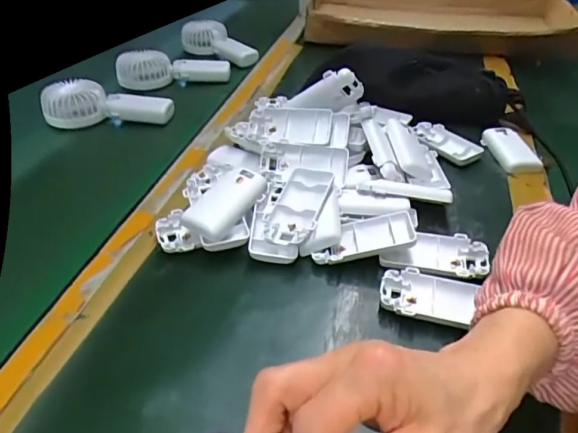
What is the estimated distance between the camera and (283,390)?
8.17 inches

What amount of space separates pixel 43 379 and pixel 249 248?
18.9 cm

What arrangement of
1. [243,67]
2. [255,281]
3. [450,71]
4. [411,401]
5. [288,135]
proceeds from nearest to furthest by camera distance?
[411,401] → [255,281] → [288,135] → [450,71] → [243,67]

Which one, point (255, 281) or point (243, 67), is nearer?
point (255, 281)

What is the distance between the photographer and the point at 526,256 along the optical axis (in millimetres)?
268

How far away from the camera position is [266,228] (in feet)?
1.44

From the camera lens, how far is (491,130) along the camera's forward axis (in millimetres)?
618

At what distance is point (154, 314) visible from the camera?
14.98 inches

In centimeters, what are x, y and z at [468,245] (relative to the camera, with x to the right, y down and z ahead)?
(16.6, 2.7, 43.4)

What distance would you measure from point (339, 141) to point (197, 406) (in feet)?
1.15

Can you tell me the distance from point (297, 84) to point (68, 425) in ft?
2.12

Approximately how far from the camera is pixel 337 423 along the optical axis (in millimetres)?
194

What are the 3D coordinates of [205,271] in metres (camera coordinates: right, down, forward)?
(-0.078, 0.051, 0.435)

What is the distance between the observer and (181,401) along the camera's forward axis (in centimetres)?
32.4

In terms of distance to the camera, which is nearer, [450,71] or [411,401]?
[411,401]

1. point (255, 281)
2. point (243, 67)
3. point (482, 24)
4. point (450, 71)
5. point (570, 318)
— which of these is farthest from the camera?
point (482, 24)

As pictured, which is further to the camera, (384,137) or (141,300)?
(384,137)

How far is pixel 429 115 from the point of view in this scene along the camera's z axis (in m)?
0.67

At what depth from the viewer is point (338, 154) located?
0.52 meters

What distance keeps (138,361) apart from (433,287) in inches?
9.68

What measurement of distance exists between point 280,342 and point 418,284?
5.13 inches

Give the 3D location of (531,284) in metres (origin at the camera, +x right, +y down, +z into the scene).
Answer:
(0.133, 0.037, 0.257)

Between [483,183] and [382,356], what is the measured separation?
394 mm
